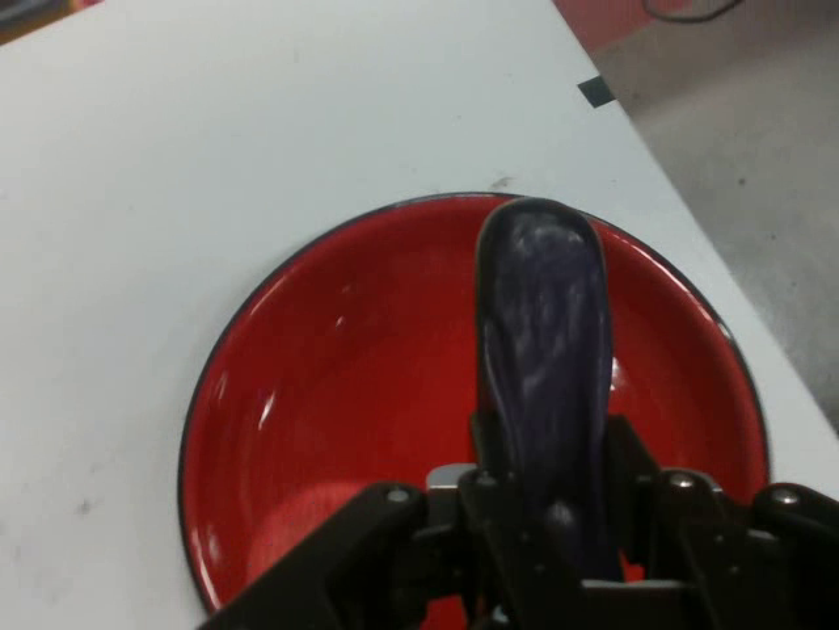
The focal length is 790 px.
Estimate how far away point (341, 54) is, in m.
0.474
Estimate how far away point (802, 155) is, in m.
1.069
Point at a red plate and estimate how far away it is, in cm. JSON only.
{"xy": [336, 387], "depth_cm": 39.3}
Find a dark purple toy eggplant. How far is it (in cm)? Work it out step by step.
Pixel: (543, 301)
Opposite edges: (480, 392), (609, 387)
Apparent span = √((609 − 480)² + (392 − 387)²) = 129 px
Real span ≈ 2.8 cm
Depth = focal length × real span / apparent span = 790 × 2.8 / 129 = 17.1 cm
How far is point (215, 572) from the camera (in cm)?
33.8
